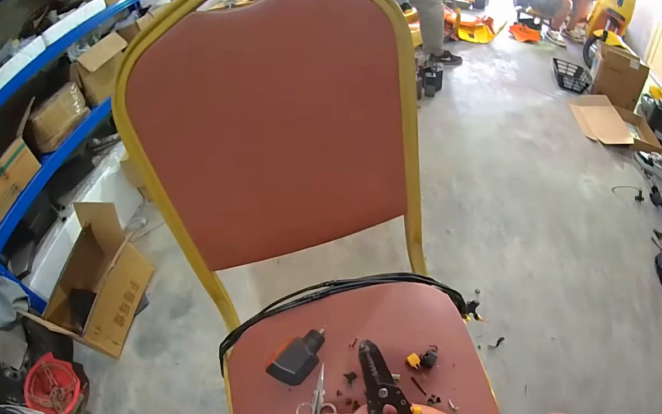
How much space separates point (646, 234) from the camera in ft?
3.245

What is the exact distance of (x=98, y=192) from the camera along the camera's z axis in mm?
1249

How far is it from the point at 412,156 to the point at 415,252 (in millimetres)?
198

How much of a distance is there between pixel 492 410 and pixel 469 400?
45 millimetres

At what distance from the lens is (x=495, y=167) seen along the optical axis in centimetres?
129.1

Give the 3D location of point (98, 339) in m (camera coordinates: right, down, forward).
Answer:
(-0.792, 0.397, 0.893)

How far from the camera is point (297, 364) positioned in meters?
0.433

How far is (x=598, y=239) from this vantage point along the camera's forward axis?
1.017 metres

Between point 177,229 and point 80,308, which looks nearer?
point 177,229

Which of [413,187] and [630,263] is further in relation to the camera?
[630,263]

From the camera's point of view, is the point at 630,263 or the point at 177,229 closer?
the point at 177,229

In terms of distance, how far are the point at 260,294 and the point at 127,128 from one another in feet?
2.604

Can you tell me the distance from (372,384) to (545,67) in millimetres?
2713

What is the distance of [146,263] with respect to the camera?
1148 mm

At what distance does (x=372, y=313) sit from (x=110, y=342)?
968mm

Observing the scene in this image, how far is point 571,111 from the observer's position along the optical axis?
160.3 centimetres

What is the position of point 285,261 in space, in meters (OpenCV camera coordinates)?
(-0.155, 0.185, 1.159)

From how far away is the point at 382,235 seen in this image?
121.9cm

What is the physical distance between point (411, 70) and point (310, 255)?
0.848 metres

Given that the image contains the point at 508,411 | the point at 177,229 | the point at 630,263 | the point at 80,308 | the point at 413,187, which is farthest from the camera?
the point at 80,308

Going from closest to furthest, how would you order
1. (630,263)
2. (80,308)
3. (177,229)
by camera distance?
(177,229), (630,263), (80,308)

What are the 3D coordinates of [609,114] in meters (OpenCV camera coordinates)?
(1.611, -0.637, 1.493)

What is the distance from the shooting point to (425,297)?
0.532 m
